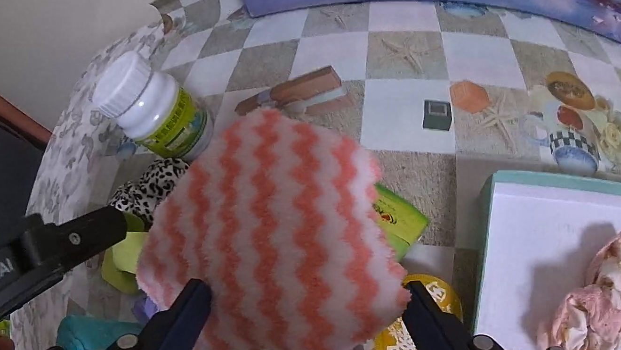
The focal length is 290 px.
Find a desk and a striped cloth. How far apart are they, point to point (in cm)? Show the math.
Desk: pixel (396, 116), depth ≈ 19.0 cm
Striped cloth: pixel (271, 239), depth ≈ 10.4 cm
Difference in the image plane ≈ 10.7 cm
Depth difference = 19.0 − 10.4 = 8.6 cm
Total distance = √(difference in the image plane² + depth difference²) = √(10.7² + 8.6²) = 13.7 cm
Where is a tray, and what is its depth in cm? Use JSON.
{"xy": [528, 244], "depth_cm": 13.3}
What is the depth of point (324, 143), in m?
0.120
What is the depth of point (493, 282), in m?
0.135
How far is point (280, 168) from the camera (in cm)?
11.4
